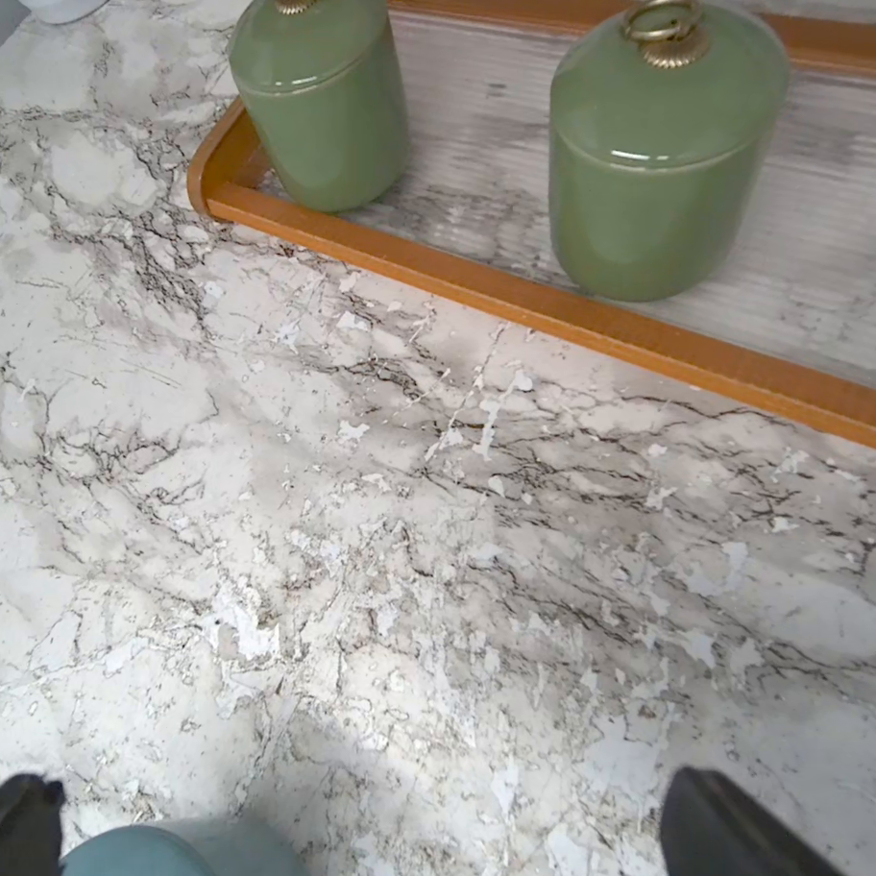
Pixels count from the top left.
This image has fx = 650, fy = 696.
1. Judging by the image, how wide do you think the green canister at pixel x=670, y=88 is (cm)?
7.1 centimetres, roughly.
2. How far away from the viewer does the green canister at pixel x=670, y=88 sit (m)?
Roughly 0.206 metres.
